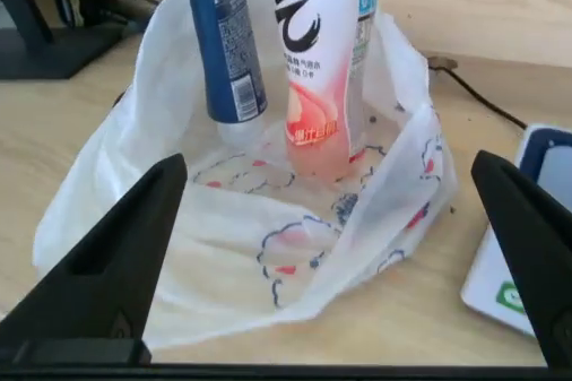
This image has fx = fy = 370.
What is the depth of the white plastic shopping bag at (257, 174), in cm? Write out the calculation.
Real size ~ 23.8 cm
Endpoints: (121, 100), (406, 256)
Size in the image = sqrt((406 - 121)**2 + (256 - 100)**2) = 325 px
Depth = focal length * real size / size in the image = 370 * 23.8 / 325 = 27.1 cm
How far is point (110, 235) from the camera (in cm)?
8.5
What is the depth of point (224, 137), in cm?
34.8
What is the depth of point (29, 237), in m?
0.280
